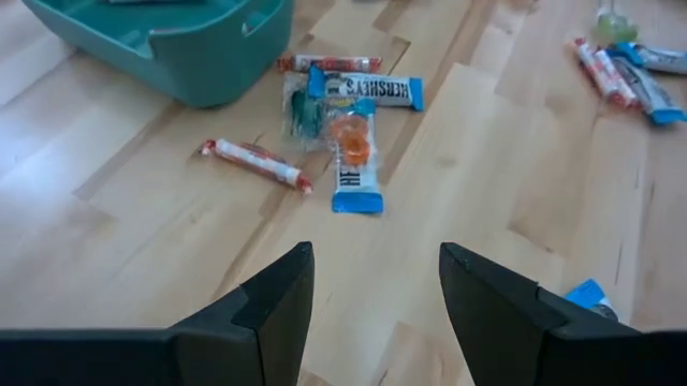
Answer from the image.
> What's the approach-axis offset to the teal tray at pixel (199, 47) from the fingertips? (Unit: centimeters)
12.4 cm forward.
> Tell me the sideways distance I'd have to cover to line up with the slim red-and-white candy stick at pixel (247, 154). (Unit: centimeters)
Roughly 7.8 cm to the left for the slim red-and-white candy stick at pixel (247, 154).
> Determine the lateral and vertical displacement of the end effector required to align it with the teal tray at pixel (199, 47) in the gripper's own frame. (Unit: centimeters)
To line the gripper up with the teal tray at pixel (199, 47) in its own frame, it should move 9.7 cm to the left and 6.8 cm up.
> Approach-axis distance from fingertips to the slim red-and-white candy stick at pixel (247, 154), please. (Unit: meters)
Still 0.134 m.
